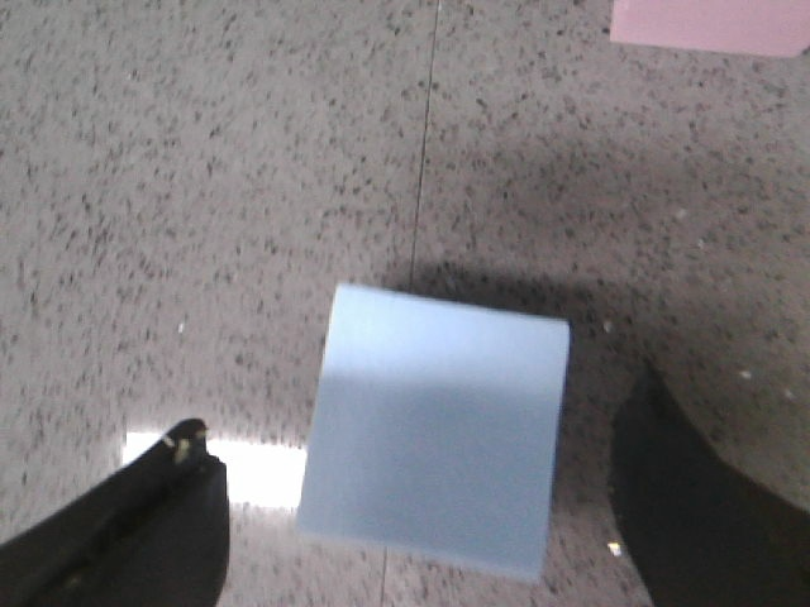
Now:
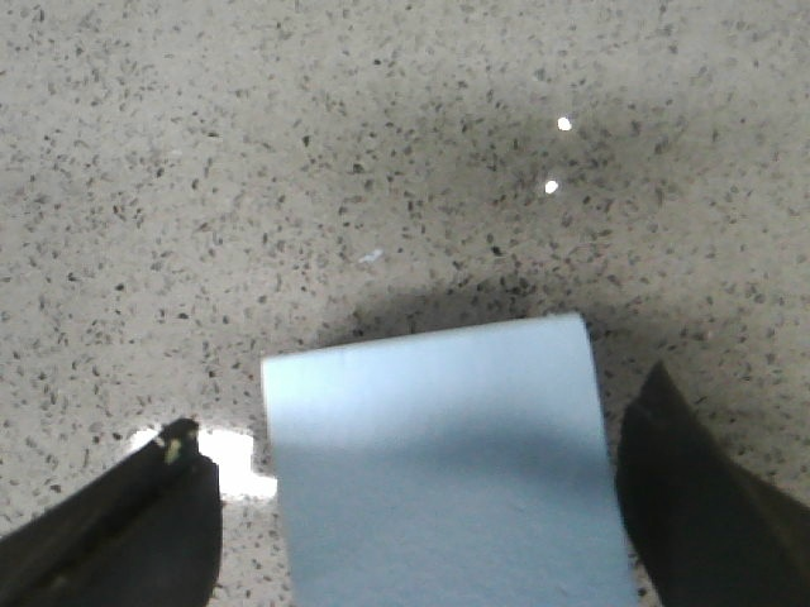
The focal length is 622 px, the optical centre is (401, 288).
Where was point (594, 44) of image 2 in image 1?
[172, 57]
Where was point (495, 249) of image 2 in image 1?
[85, 208]
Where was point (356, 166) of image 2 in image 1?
out of view
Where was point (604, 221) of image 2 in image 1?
[167, 190]
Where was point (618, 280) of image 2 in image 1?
[173, 234]
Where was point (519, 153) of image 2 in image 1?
[110, 137]
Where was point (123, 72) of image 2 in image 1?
out of view
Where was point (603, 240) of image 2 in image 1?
[165, 204]
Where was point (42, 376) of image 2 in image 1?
out of view
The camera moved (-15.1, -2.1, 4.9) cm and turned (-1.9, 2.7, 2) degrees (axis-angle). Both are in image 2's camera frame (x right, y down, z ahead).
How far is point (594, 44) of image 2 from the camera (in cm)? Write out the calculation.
In image 1: (172, 57)
Lens distortion: small
Corrected for the turn = (172, 57) rotated by (1.9, -2.7, -2) degrees = (126, 37)
Parallax in x = 126 - 594 = -468 px
Pixels from centre = 126 - 401 = -275 px
Depth = (focal length * move right - pixels from centre * move ahead) / parallax = (622 * (-15.1) - (-275) * 4.9) / (-468) = (-9392.2 - (-1347.5)) / (-468) = -8044.7 / (-468) = 17.2 cm
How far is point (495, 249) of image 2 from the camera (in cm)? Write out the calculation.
In image 1: (85, 208)
Lens distortion: small
Corrected for the turn = (85, 208) rotated by (1.9, -2.7, -2) degrees = (43, 197)
Parallax in x = 43 - 495 = -452 px
Pixels from centre = 43 - 401 = -358 px
Depth = (focal length * move right - pixels from centre * move ahead) / parallax = (622 * (-15.1) - (-358) * 4.9) / (-452) = (-9392.2 - (-1754.2)) / (-452) = -7638 / (-452) = 16.9 cm
